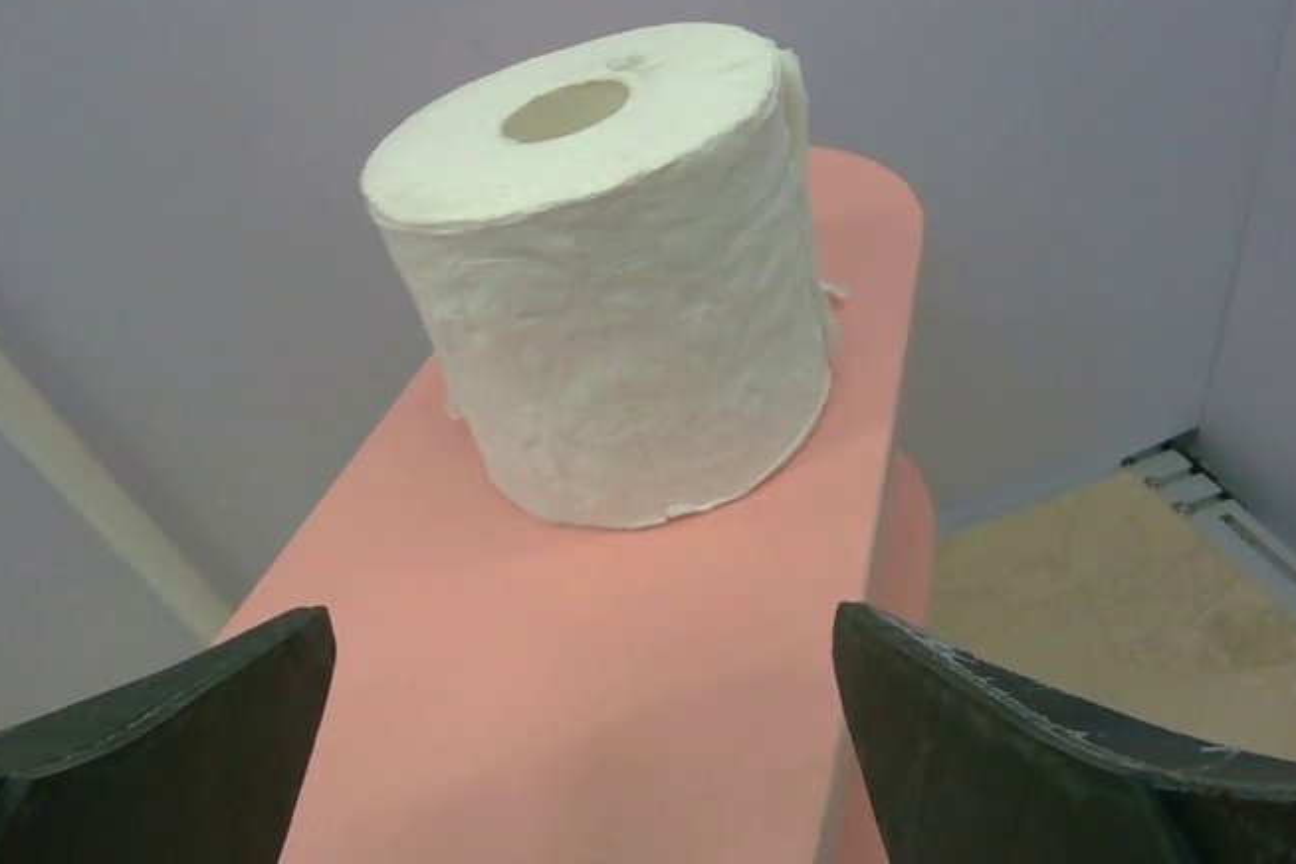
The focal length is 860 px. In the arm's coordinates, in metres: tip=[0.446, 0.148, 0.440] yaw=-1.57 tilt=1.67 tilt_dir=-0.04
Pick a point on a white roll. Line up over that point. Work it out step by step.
White roll: pixel (589, 189)
Spot straight below the gripper: (662, 791)
Gap right in the picture ≈ 0.016 m (measured in the arm's xy plane; from this camera angle, the point appears left of the landing spot)
Gap up in the picture ≈ 0.074 m
Picture right, in the arm's axes = (cos(yaw), sin(yaw)) = (cos(-1.57), sin(-1.57)) = (0.001, -1.000)
Picture up, in the arm's axes = (-sin(yaw), cos(yaw)) = (1.000, 0.001)
Move = gap right × picture right + gap up × picture up = 0.016 × (0.001, -1.000) + 0.074 × (1.000, 0.001) = (0.074, -0.016) m
Goal = tip + move = (0.446, 0.148) + (0.074, -0.016) = (0.520, 0.132) m
Distance to move = √(0.074² + (-0.016)²) = 0.076 m
Lined up before the move (within 0.02 m)? 0.076 ≥ 0.02, so no
